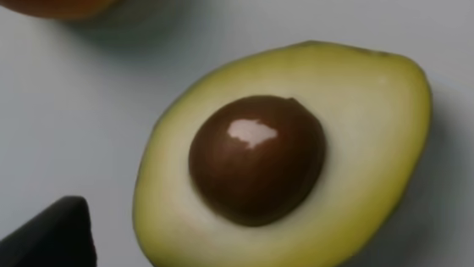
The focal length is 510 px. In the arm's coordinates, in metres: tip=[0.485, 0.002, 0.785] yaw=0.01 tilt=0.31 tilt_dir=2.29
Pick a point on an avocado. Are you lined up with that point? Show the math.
Avocado: pixel (289, 156)
Where the gripper would land: (293, 182)
Gap right in the image ≈ -0.002 m
Gap up in the image ≈ 0.007 m
Image right, in the arm's axes = (cos(yaw), sin(yaw)) = (cos(0.01), sin(0.01)) = (1.000, 0.010)
Image up, in the arm's axes = (-sin(yaw), cos(yaw)) = (-0.010, 1.000)
Move = gap right · image right + gap up · image up = -0.002 · (1.000, 0.010) + 0.007 · (-0.010, 1.000) = (-0.002, 0.007) m
Target = tip + move = (0.485, 0.002) + (-0.002, 0.007) = (0.483, 0.009) m
Length of the move = √((-0.002)² + 0.007²) = 0.007 m
Lined up (within 0.02 m)? 0.007 < 0.02, so yes
